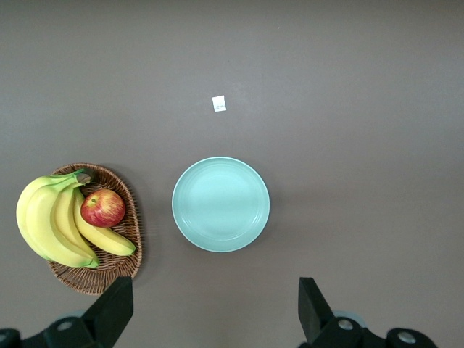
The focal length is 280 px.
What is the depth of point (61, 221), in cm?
52.0
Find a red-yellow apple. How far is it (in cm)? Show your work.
Pixel: (102, 208)
Edge pixels: (89, 194), (118, 223)
Span in pixels = sqrt((118 - 89)^2 + (223 - 194)^2) = 41 px
Physical span: about 7.7 cm
Depth = focal length * physical span / span in pixels = 280 * 7.7 / 41 = 52.6 cm
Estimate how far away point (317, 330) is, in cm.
11.5
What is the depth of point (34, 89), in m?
0.568
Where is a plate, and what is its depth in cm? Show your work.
Pixel: (220, 204)
Edge pixels: (172, 204), (270, 204)
Span in pixels = 270 - 172 = 98 px
Physical span: about 19.8 cm
Depth = focal length * physical span / span in pixels = 280 * 19.8 / 98 = 56.6 cm
